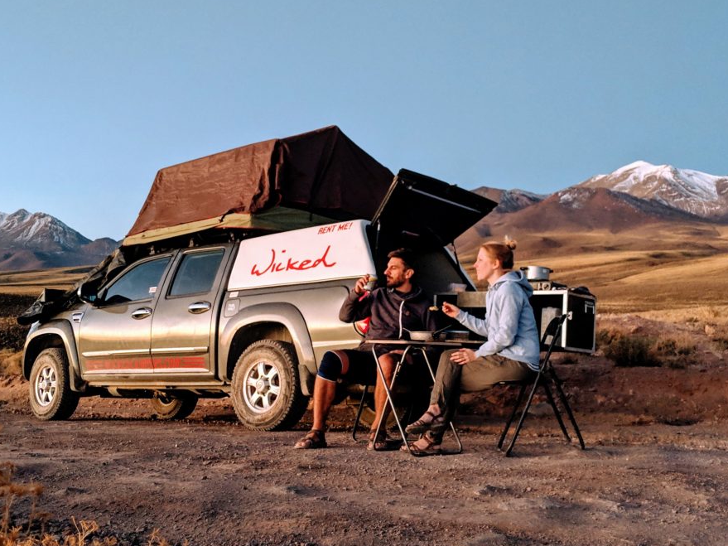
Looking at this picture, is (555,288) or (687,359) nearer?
(555,288)

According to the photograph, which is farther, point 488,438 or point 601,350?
point 601,350

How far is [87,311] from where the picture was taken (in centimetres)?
872

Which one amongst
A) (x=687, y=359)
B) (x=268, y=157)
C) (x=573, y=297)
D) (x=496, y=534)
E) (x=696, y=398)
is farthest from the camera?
(x=687, y=359)

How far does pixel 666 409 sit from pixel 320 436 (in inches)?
211

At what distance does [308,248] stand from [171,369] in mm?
1944

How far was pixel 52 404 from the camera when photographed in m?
8.75

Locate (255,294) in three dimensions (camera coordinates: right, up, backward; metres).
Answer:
(-0.98, -0.19, -7.25)

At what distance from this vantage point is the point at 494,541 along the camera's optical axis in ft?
11.2

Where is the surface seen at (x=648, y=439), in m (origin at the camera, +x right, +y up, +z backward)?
(2.54, -1.48, -7.24)

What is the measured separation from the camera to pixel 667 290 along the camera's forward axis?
6425cm

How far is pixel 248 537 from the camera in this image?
341 cm

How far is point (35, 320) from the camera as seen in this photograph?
9382mm

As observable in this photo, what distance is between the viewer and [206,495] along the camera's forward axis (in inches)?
161

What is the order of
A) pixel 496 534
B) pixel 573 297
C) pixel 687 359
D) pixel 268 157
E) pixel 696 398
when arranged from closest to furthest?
pixel 496 534 → pixel 573 297 → pixel 268 157 → pixel 696 398 → pixel 687 359

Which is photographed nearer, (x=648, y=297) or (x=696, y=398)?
(x=696, y=398)

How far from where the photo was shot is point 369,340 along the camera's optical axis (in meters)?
6.08

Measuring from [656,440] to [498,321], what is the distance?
2.51 meters

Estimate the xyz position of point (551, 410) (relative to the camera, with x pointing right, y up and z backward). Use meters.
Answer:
(2.19, -1.61, -9.47)

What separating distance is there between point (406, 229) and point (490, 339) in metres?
1.68

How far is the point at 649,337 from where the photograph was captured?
1570cm

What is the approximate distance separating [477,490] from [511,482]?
34 centimetres

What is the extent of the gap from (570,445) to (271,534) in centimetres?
343
